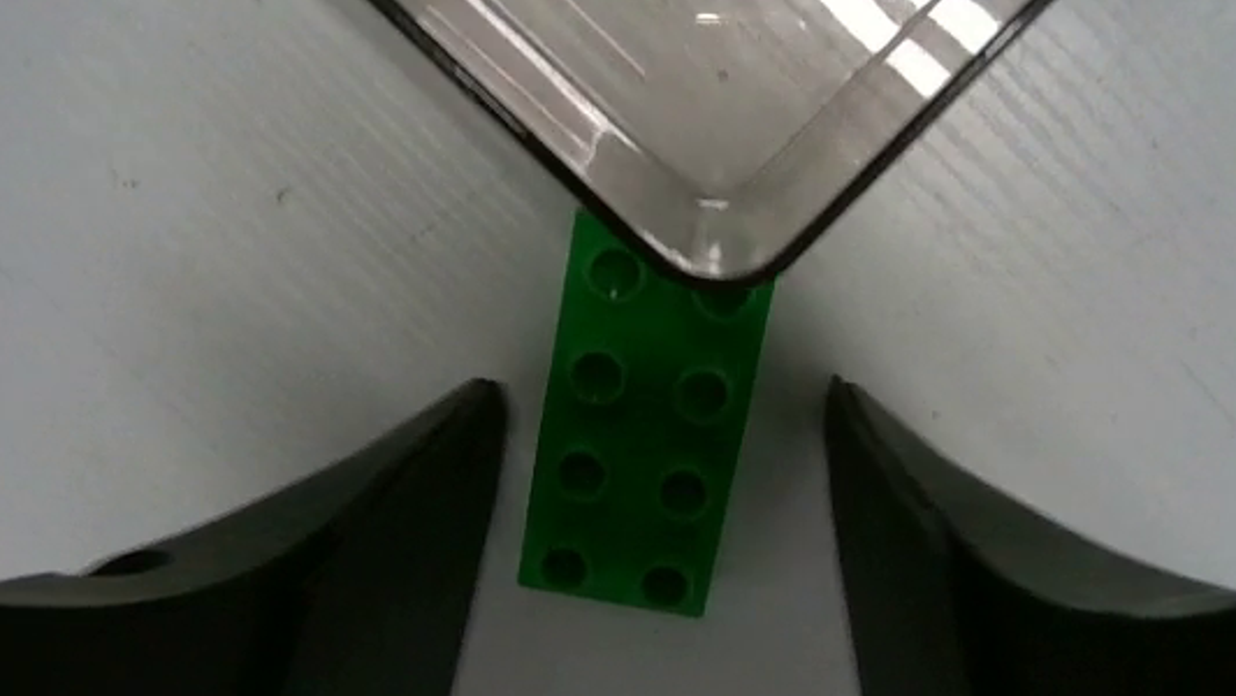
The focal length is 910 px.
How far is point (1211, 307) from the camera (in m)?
0.146
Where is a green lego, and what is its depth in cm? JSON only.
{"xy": [657, 353], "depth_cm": 13.7}
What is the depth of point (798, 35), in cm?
13.7
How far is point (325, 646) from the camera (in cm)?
7.9
